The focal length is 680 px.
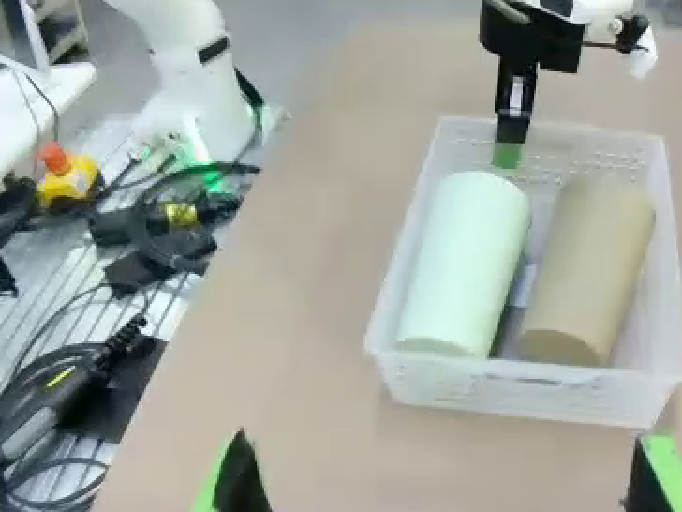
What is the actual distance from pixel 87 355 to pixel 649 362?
564 mm

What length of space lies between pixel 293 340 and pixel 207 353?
0.241 ft

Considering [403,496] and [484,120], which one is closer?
[403,496]

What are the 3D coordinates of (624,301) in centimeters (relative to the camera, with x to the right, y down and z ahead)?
(20.0, 3.3, 45.3)

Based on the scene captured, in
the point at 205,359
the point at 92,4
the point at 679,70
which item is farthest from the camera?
the point at 92,4

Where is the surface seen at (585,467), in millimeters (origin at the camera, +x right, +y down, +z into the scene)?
(162, 145, 425)

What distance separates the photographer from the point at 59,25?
3094mm

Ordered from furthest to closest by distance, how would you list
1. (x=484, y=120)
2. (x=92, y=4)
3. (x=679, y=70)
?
(x=92, y=4) > (x=679, y=70) > (x=484, y=120)

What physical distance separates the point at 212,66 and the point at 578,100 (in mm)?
493

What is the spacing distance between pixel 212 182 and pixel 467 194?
52.8 centimetres

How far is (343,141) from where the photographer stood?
2.501 feet

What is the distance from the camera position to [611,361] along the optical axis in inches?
19.13

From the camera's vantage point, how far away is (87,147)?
3.685 feet

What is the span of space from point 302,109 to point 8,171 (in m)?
0.546

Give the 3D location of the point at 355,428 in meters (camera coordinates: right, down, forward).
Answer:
(0.008, 0.124, 0.482)

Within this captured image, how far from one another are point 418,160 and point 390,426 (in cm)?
33.2

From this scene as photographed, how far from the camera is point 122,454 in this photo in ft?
1.610

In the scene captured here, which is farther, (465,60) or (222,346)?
(465,60)

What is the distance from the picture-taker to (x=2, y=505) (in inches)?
24.38

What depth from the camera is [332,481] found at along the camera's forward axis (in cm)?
45.3

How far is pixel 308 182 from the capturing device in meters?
0.714

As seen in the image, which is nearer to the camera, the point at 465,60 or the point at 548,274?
the point at 548,274

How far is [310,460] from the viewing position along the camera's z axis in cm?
46.7
